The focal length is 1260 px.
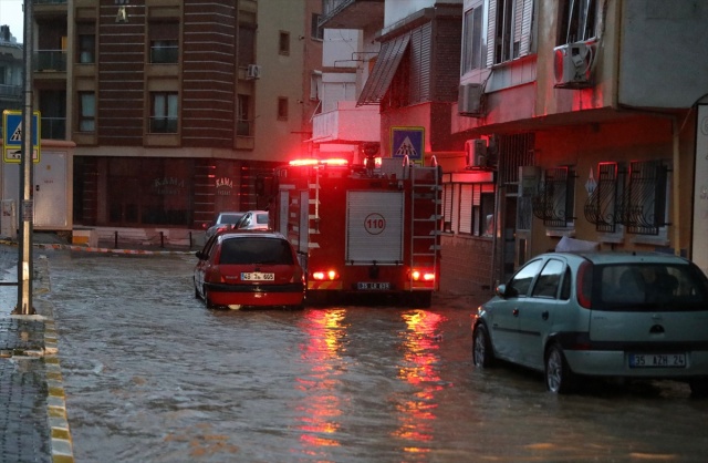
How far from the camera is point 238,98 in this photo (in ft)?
201

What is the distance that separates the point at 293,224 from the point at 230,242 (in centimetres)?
238

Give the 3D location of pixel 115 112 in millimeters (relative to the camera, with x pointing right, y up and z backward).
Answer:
(-11553, 5763, -61000)

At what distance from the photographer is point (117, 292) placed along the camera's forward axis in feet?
85.3

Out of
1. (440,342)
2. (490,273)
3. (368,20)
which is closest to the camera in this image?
(440,342)

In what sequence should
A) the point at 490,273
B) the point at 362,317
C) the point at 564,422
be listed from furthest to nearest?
the point at 490,273 > the point at 362,317 > the point at 564,422

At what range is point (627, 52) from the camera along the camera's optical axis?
18.0 meters

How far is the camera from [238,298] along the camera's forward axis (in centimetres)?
2228

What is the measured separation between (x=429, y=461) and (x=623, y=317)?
3533 millimetres

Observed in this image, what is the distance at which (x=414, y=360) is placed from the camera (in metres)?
15.7

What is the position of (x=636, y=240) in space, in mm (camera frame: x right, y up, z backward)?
(4635, -154, -20641)

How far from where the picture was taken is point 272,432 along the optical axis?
10.2 m

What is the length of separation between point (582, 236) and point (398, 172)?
364cm

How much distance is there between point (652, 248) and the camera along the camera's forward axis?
2014 centimetres

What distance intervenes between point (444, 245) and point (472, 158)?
5502 millimetres

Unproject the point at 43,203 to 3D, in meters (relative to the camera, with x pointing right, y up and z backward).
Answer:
(-10.90, 0.99, -44.22)

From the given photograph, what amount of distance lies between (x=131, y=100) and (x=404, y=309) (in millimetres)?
39612

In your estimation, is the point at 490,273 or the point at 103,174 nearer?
the point at 490,273

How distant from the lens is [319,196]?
929 inches

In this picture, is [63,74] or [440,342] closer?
[440,342]

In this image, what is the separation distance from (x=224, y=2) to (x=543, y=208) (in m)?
37.3

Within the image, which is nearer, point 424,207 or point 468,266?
point 424,207

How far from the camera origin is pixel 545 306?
12672 millimetres
